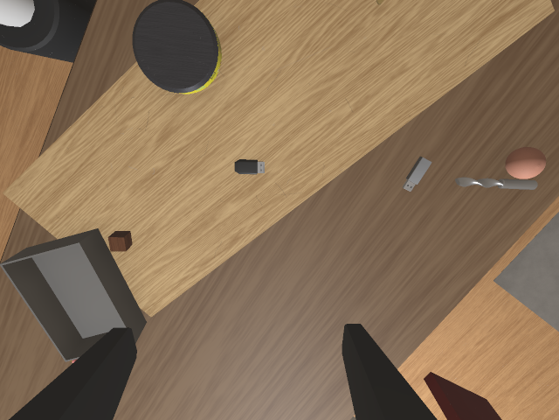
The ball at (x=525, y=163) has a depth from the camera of 36.0 centimetres.
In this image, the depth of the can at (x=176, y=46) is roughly 29.8 centimetres.
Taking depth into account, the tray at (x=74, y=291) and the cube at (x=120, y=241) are 12.1 centimetres apart.
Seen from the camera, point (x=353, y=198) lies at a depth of 40.1 centimetres.
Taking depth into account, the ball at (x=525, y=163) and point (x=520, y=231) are 12.3 centimetres apart.
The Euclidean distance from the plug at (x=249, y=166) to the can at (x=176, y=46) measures 14.5 centimetres.
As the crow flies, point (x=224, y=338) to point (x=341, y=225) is 25.4 centimetres.
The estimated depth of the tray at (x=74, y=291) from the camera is 42.1 centimetres.
